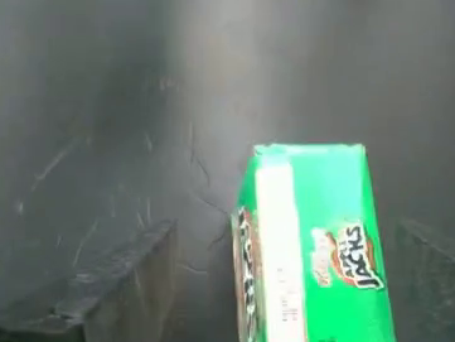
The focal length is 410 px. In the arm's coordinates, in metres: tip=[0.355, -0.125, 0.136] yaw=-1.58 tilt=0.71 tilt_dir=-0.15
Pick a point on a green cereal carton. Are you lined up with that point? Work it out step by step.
Green cereal carton: pixel (315, 317)
Going straight down, the gripper lands at: (281, 242)
Error right in the picture ≈ 0.009 m
Error up in the picture ≈ -0.020 m
Picture right, in the arm's axes = (cos(yaw), sin(yaw)) = (cos(-1.58), sin(-1.58)) = (-0.009, -1.000)
Picture up, in the arm's axes = (-sin(yaw), cos(yaw)) = (1.000, -0.009)
Move = error right · picture right + error up · picture up = 0.009 · (-0.009, -1.000) + (-0.020) · (1.000, -0.009) = (-0.020, -0.009) m
Target = tip + move = (0.355, -0.125) + (-0.020, -0.009) = (0.335, -0.134) m
Distance to move = √((-0.020)² + (-0.009)²) = 0.022 m
Lined up (within 0.02 m)? 0.022 ≥ 0.02, so no
